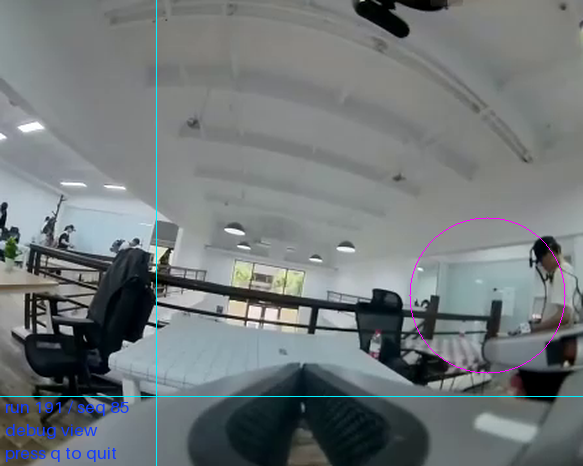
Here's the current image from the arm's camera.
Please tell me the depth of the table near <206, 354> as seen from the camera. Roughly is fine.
2 ft

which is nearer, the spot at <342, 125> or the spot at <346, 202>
The spot at <342, 125>

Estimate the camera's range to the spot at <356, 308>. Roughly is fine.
5 ft

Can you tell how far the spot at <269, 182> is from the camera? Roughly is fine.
15 ft

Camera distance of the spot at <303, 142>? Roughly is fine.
11 ft

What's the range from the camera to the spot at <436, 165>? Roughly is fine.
10 ft

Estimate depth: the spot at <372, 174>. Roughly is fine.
13 ft

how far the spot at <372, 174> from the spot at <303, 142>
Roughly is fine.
5 ft

